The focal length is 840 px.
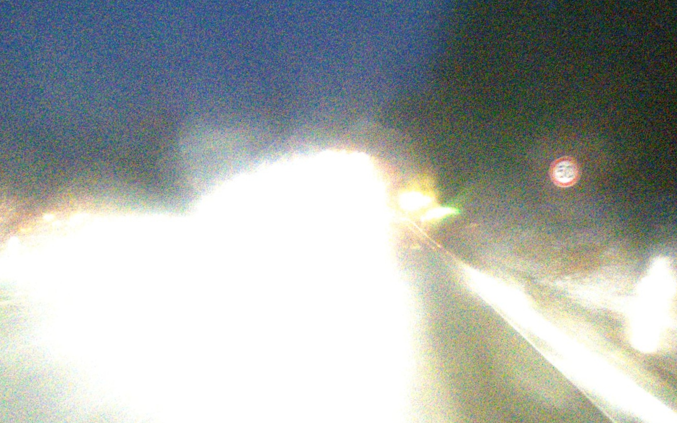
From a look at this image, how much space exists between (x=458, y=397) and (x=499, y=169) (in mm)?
10653

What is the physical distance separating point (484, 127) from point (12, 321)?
962 cm

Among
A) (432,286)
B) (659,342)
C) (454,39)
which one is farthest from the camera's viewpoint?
(454,39)

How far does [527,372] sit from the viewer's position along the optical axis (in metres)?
8.00

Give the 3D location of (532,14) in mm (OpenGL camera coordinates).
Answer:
(3910, 3789, -16659)

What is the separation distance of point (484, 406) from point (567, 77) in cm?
2558

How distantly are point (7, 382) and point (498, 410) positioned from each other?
14.3 feet

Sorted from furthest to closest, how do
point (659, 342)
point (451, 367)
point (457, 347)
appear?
point (457, 347), point (659, 342), point (451, 367)

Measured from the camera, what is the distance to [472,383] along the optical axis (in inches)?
297

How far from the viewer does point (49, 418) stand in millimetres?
6386

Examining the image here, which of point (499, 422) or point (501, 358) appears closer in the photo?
point (499, 422)

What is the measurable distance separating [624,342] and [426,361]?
2317mm

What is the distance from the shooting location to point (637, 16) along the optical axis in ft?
62.1

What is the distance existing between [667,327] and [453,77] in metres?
36.4

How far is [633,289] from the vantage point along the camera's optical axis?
882 centimetres

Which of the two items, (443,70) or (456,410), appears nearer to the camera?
(456,410)

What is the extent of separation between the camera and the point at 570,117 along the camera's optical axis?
30137mm

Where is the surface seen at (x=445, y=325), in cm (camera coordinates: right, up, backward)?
(147, -150, -1142)

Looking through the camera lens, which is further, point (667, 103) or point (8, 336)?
point (667, 103)

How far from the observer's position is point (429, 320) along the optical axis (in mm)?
11684

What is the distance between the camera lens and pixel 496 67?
55.8ft

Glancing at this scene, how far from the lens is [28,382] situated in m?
7.53

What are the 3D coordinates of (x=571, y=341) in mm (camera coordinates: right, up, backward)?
(2653, -1411, -9357)
